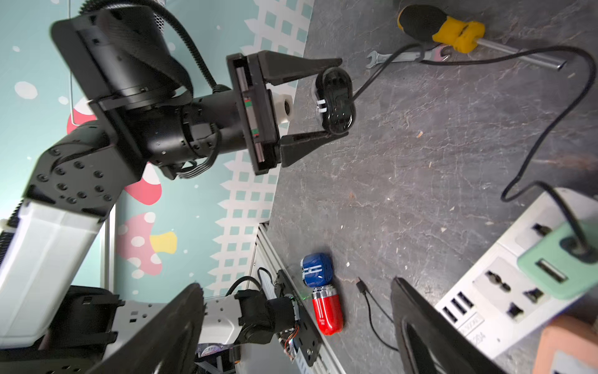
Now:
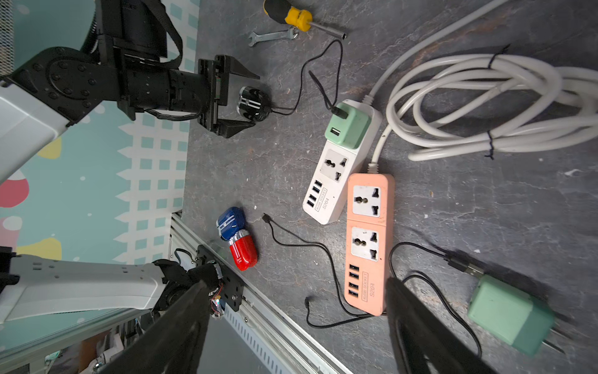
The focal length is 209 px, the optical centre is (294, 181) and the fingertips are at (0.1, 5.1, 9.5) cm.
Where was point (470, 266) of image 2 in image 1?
out of view
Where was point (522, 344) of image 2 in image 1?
out of view
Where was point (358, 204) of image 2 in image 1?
out of view
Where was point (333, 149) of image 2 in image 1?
[512, 262]
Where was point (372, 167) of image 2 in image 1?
out of view
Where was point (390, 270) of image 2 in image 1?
out of view
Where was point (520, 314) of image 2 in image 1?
out of view
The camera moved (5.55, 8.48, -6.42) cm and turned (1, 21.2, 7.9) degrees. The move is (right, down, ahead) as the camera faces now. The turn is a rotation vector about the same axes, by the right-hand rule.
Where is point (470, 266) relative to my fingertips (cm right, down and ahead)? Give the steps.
In image 1: out of view, so can't triangulate
Estimated depth ≈ 21.1 cm
Right of the camera ≈ 17.9 cm
Down from the camera ≈ 8.1 cm
From the fingertips = (right, down, depth) − fingertips = (17.9, 8.1, 21.1) − (0.1, 5.1, 9.5) = (17.8, 3.0, 11.6) cm
Between the fingers? no
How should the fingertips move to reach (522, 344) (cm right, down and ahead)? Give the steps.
In image 1: out of view, so can't triangulate
Estimated depth ≈ 18.0 cm
Right of the camera ≈ 19.7 cm
Down from the camera ≈ 13.1 cm
From the fingertips = (right, down, depth) − fingertips = (19.7, 13.1, 18.0) − (0.1, 5.1, 9.5) = (19.6, 8.0, 8.5) cm
Between the fingers? no
